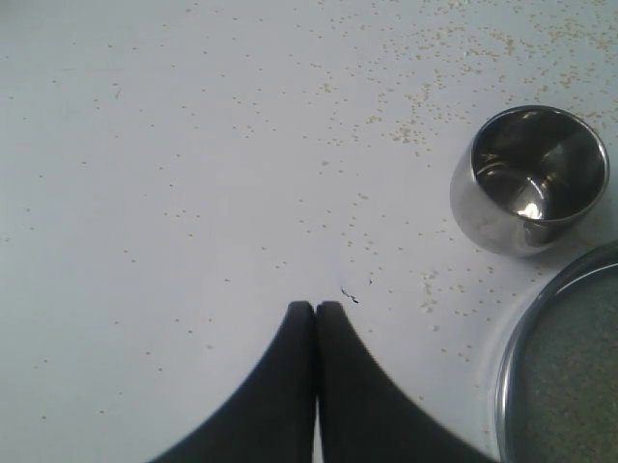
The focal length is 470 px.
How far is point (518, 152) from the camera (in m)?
0.293
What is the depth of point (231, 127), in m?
0.369
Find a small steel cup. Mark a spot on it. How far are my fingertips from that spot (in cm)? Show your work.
Where the fingertips would meet: pixel (314, 336), depth: about 12.0 cm
Small steel cup: pixel (531, 174), depth: about 30.4 cm
Ahead = object depth - fingertip depth = 30.4 - 12.0 = 18.4 cm
Right of the fingertips: about 14.0 cm
Down from the fingertips: about -5.5 cm
Distance = sqrt(ahead^2 + right^2 + down^2) = sqrt(18.4^2 + 14.0^2 + (-5.5)^2) = 23.8 cm
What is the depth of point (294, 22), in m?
0.400
